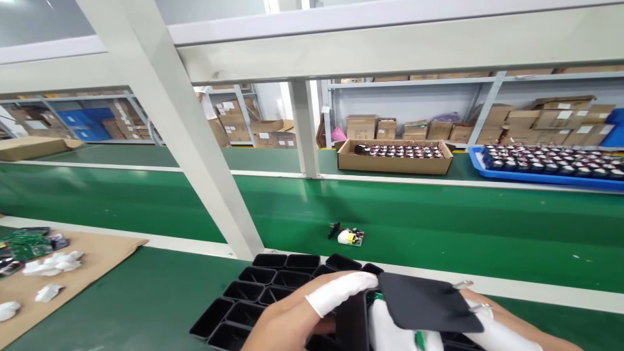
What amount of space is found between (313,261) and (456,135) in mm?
3348

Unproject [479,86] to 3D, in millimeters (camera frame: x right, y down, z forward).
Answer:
(2097, -1477, 2651)

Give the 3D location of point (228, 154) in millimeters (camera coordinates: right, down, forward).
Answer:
(-884, -294, 2402)

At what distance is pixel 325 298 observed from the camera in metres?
0.128

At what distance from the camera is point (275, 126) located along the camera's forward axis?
3.432 meters

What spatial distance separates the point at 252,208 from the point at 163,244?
0.768ft

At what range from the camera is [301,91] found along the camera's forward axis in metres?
0.612

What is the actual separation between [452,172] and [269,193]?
66.1 cm

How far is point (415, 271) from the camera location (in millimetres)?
304

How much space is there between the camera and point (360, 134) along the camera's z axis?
3.138 meters

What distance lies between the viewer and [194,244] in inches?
18.94

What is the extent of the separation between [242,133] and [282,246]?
344.6 cm

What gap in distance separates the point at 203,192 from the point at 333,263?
250 millimetres

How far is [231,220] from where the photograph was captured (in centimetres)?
34.4

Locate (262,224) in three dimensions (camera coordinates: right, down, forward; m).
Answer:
(-0.128, 0.171, 0.553)

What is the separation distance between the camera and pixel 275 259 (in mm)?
354

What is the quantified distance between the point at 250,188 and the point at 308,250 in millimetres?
417

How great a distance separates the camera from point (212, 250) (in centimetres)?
45.6
